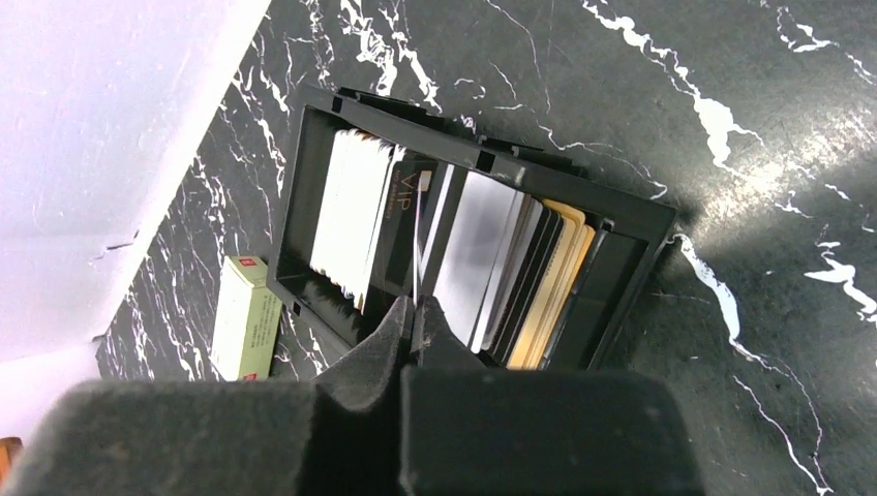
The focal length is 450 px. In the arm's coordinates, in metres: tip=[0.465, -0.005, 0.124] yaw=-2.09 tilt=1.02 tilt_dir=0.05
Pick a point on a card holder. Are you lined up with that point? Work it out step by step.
Card holder: at (631, 221)
Where the gripper would land, going straight down: (536, 280)
Gap right in the image ~ 0.049 m
Gap up in the image ~ 0.028 m
Image right, in the arm's axes = (cos(yaw), sin(yaw)) = (cos(-2.09), sin(-2.09)) = (-0.496, -0.868)
Image up, in the arm's axes = (-sin(yaw), cos(yaw)) = (0.868, -0.496)
Move = gap right * image right + gap up * image up = 0.049 * (-0.496, -0.868) + 0.028 * (0.868, -0.496) = (0.000, -0.056) m
New position = tip + move = (0.465, -0.005) + (0.000, -0.056) = (0.465, -0.061) m
Length of the move = sqrt(0.000**2 + (-0.056)**2) = 0.056 m
Lined up (within 0.02 m)? 0.056 >= 0.02, so no
